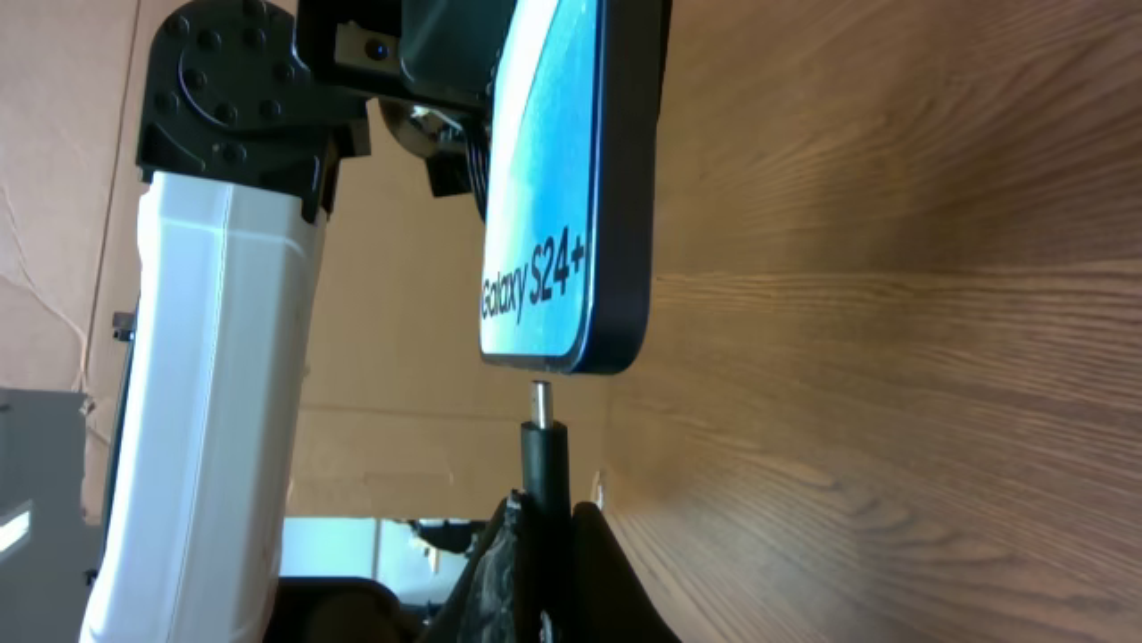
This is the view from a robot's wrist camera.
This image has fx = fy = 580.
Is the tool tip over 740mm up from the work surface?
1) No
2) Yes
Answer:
1
